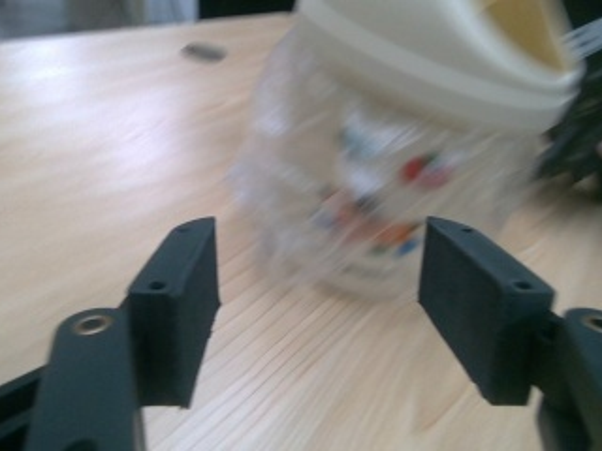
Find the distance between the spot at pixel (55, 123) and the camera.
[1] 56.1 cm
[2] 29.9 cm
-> [2] 29.9 cm
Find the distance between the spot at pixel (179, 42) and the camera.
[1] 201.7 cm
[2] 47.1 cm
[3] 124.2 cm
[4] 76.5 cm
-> [2] 47.1 cm
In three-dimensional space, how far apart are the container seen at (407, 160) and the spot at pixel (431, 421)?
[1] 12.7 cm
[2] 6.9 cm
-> [1] 12.7 cm
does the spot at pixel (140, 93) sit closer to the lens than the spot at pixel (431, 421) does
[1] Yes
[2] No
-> [2] No
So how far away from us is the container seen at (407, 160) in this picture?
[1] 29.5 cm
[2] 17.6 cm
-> [2] 17.6 cm
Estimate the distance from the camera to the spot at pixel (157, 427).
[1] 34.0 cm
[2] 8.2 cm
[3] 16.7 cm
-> [3] 16.7 cm
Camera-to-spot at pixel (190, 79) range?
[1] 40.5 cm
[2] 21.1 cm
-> [1] 40.5 cm
